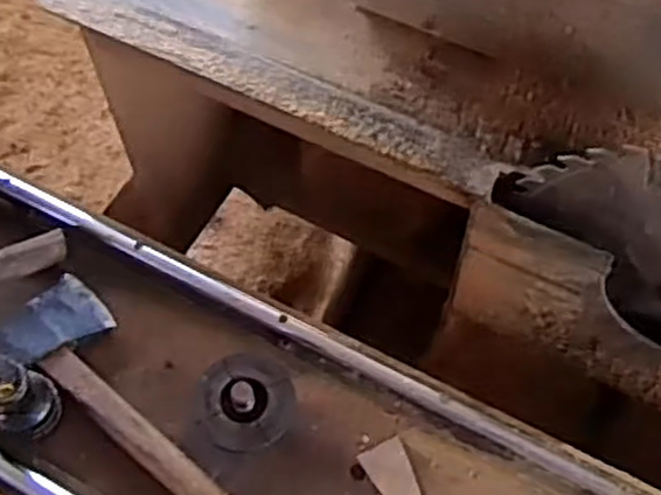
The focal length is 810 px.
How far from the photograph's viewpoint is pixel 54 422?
0.863 metres

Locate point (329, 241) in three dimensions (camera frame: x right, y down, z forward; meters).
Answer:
(-0.001, -0.013, 1.783)

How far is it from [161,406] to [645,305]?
0.555 meters

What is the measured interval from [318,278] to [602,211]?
931 millimetres

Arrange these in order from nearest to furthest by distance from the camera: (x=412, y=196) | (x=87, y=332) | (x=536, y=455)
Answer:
1. (x=536, y=455)
2. (x=87, y=332)
3. (x=412, y=196)

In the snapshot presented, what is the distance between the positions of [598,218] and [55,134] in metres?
1.399

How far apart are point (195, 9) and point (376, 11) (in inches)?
8.82

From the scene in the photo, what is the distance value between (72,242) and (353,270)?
3.551 feet

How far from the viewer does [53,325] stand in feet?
3.041

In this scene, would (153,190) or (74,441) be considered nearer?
(74,441)

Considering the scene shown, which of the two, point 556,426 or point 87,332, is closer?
point 87,332

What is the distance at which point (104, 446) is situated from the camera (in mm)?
867

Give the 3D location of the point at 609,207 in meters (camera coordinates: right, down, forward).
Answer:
(0.288, -0.041, 0.840)

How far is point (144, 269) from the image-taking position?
0.978 meters

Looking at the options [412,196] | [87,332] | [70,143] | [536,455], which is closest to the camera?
[536,455]

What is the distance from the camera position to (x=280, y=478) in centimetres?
85.4

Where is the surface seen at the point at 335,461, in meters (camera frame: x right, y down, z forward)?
(0.006, 0.228, 0.860)

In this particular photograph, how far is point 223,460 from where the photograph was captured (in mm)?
860

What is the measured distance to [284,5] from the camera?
3.338 feet

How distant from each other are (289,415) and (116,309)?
25.5 cm

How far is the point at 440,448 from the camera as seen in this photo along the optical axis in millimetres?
872

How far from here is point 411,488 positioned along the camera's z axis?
0.846 meters

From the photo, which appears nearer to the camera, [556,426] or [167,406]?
[167,406]
